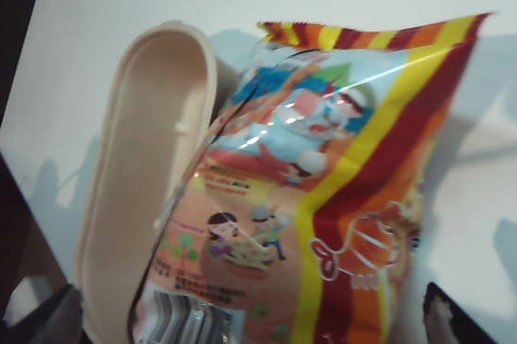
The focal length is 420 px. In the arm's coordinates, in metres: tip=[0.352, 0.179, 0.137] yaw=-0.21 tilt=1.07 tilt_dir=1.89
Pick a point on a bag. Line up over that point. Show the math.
Bag: at (334, 204)
Where the gripper would land: (393, 287)
Gap right in the picture ≈ -0.005 m
Gap up in the picture ≈ 0.023 m
Picture right, in the arm's axes = (cos(yaw), sin(yaw)) = (cos(-0.21), sin(-0.21)) = (0.978, -0.208)
Picture up, in the arm's axes = (-sin(yaw), cos(yaw)) = (0.208, 0.978)
Move = gap right × picture right + gap up × picture up = -0.005 × (0.978, -0.208) + 0.023 × (0.208, 0.978) = (0.000, 0.024) m
Target = tip + move = (0.352, 0.179) + (0.000, 0.024) = (0.352, 0.203) m
Length of the move = √(0.000² + 0.024²) = 0.024 m
Lined up to begin with (within 0.02 m)? 0.024 ≥ 0.02, so no
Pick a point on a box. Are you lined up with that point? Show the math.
Box: at (142, 186)
Where the gripper would land: (393, 287)
Gap right in the picture ≈ -0.193 m
Gap up in the picture ≈ 0.053 m
Picture right, in the arm's axes = (cos(yaw), sin(yaw)) = (cos(-0.21), sin(-0.21)) = (0.978, -0.208)
Picture up, in the arm's axes = (-sin(yaw), cos(yaw)) = (0.208, 0.978)
Move = gap right × picture right + gap up × picture up = -0.193 × (0.978, -0.208) + 0.053 × (0.208, 0.978) = (-0.178, 0.092) m
Target = tip + move = (0.352, 0.179) + (-0.178, 0.092) = (0.174, 0.271) m
Length of the move = √((-0.178)² + 0.092²) = 0.200 m
Lined up (within 0.02 m)? 0.200 ≥ 0.02, so no
